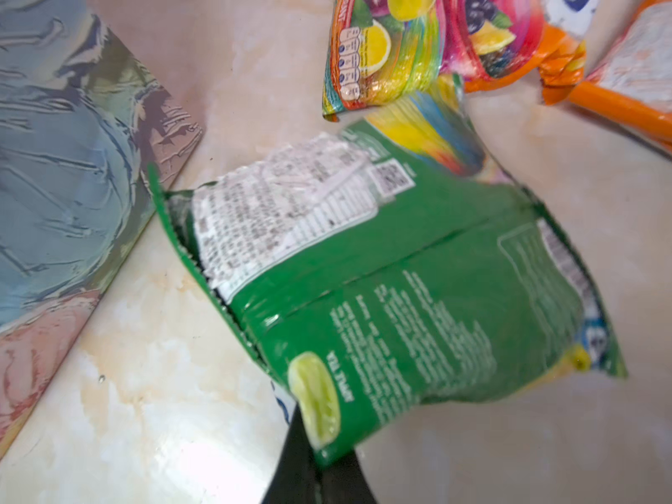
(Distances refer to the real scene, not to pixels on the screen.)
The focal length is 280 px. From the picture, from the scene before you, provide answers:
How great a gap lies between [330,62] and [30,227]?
0.159 meters

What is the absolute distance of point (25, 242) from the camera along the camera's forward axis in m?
0.096

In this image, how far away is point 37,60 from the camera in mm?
83

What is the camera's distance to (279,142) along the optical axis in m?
0.170

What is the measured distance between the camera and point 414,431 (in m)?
0.126

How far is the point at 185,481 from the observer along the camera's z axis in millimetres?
128

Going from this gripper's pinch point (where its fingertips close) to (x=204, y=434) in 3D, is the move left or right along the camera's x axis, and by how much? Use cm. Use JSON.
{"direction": "left", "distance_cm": 5.4}

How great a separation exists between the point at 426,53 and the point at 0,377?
242 mm

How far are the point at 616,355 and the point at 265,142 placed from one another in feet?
0.637

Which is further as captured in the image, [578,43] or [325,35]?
[325,35]

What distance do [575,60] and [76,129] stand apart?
22.1 centimetres

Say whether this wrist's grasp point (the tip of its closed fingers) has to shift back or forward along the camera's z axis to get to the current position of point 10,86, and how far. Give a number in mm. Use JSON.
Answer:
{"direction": "back", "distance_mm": 18}

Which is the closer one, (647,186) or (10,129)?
(10,129)

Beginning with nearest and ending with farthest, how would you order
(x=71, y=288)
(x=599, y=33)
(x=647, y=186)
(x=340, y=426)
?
(x=340, y=426)
(x=71, y=288)
(x=647, y=186)
(x=599, y=33)

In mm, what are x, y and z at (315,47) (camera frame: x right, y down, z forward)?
(-15, -131, 187)

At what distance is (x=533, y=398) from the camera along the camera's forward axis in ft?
0.413

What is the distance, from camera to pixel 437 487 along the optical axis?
0.396ft

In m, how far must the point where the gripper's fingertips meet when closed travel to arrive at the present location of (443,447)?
0.066

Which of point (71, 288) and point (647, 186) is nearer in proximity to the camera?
point (71, 288)

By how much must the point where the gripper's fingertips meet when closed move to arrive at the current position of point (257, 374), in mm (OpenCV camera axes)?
(-31, 9, 40)

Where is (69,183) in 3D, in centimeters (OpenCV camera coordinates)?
(-10.5, -2.5, 10.3)

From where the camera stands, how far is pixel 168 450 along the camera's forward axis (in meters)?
0.131

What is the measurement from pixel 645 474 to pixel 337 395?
0.133 metres

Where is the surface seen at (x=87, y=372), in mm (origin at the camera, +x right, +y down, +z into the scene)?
(-133, 60, 144)

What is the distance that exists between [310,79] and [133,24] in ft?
0.549

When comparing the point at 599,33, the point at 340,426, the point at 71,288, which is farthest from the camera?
the point at 599,33

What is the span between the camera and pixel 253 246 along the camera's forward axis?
0.283ft
